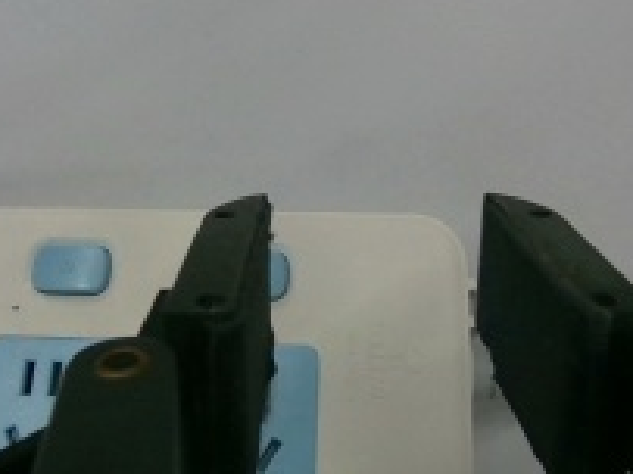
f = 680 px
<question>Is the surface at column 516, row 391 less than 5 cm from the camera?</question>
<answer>no</answer>
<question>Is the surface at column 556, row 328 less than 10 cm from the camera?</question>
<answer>yes</answer>
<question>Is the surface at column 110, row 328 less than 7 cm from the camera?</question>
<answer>no</answer>
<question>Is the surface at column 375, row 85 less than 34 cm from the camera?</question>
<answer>yes</answer>
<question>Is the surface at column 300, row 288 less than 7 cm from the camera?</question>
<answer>no</answer>
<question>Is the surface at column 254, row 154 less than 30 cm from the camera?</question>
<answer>yes</answer>
